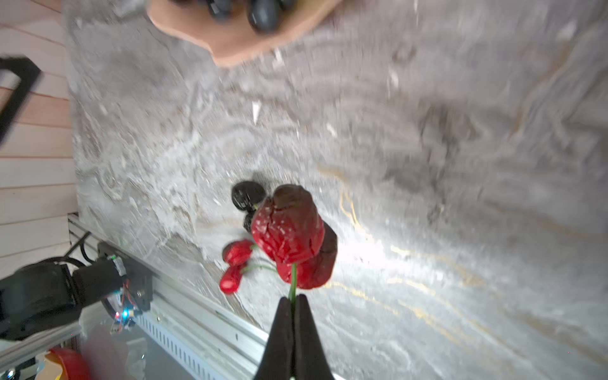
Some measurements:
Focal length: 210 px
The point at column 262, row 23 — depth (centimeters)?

Approximately 13.8cm.

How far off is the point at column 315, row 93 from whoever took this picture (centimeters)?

Close to 18.0cm.

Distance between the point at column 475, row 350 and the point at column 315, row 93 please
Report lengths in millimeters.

~206mm

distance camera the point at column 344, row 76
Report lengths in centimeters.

Depth: 16.7cm.

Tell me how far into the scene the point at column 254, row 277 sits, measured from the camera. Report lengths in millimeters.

Roughly 237mm from the viewpoint.

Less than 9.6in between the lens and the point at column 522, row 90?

yes

